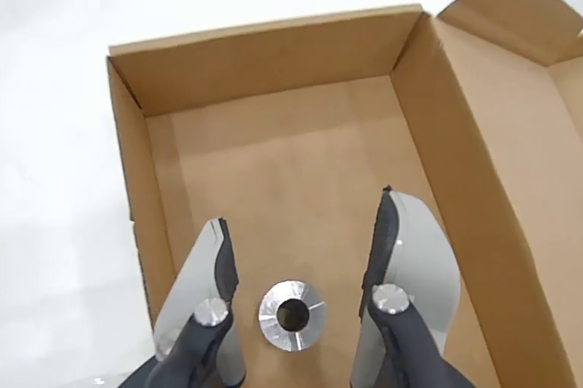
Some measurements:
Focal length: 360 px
Depth estimate for the silver metal cylinder near (292,315), please. In millimeters, please. Just the number.
235
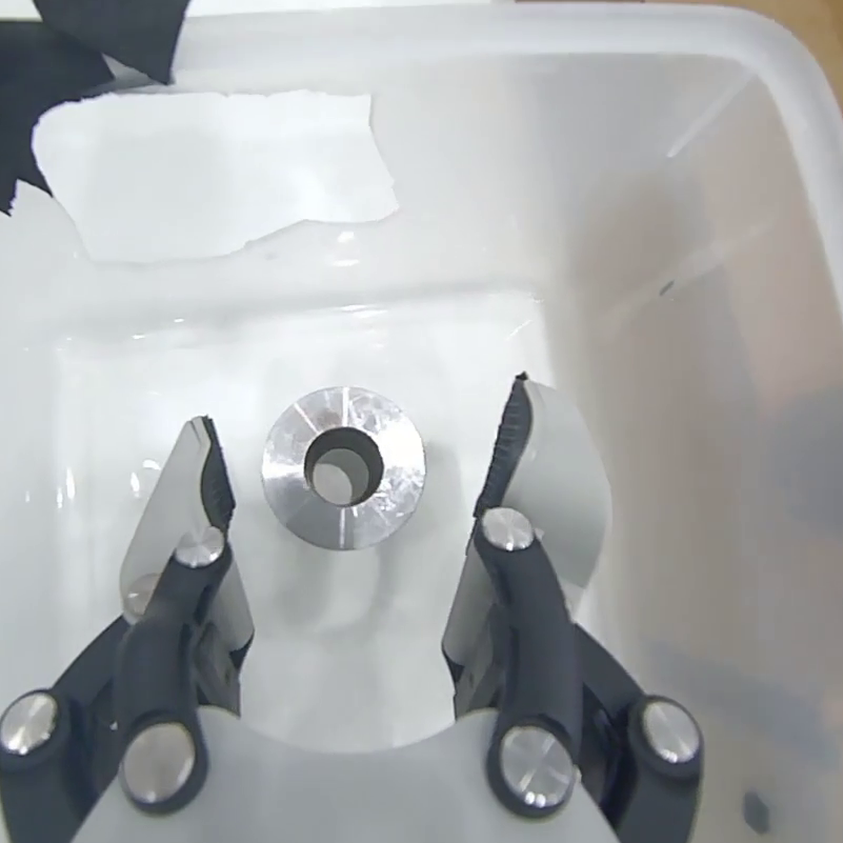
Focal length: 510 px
Depth estimate for the silver metal cylinder near (342,466), please. In millimeters, please. Just the number.
122
